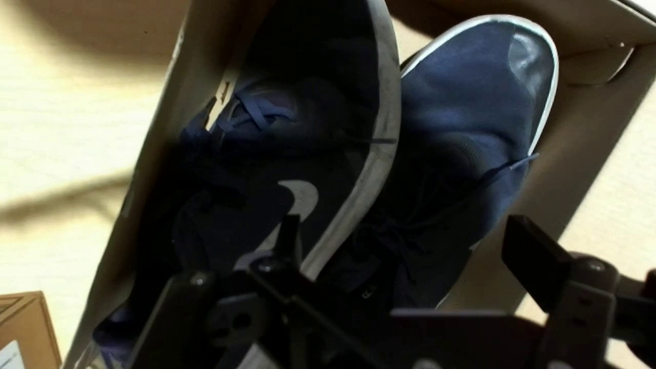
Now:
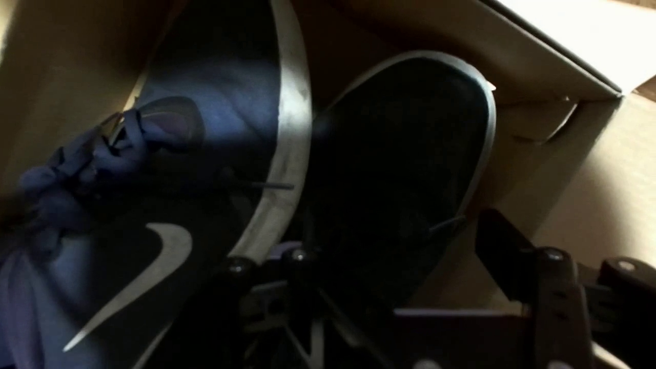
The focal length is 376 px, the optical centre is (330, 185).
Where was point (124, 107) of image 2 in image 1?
[217, 92]
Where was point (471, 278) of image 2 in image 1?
[546, 206]
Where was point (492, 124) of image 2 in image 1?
[555, 73]
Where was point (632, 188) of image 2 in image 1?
out of view
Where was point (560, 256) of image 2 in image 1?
on the gripper
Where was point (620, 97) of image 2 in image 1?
out of view
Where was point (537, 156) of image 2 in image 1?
[596, 98]
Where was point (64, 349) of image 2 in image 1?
hidden
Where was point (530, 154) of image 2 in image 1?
[587, 97]
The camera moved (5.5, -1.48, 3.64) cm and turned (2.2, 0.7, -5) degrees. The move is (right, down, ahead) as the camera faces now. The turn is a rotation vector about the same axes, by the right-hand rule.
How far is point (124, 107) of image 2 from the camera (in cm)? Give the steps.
In image 1: (217, 92)
Lens distortion: small
With the camera's turn undone = (217, 92) rotated by (-2.2, -0.7, 5) degrees = (221, 97)
Shift in x = 221 − 124 = 97 px
Pixels from centre = 221 − 330 = -109 px
Depth = (focal length × move right − pixels from centre × move ahead) ÷ shift = (376 × 5.5 − (-109) × 3.64) ÷ 97 = (2068 − (-396.76)) ÷ 97 = 2464.76 ÷ 97 = 25.4 cm
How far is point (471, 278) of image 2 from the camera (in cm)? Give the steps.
In image 1: (546, 206)
Lens distortion: small
With the camera's turn undone = (546, 206) rotated by (-2.2, -0.7, 5) degrees = (537, 239)
Shift in x = 537 − 471 = 66 px
Pixels from centre = 537 − 330 = 207 px
Depth = (focal length × move right − pixels from centre × move ahead) ÷ shift = (376 × 5.5 − 207 × 3.64) ÷ 66 = (2068 − 753.48) ÷ 66 = 1314.52 ÷ 66 = 19.9 cm
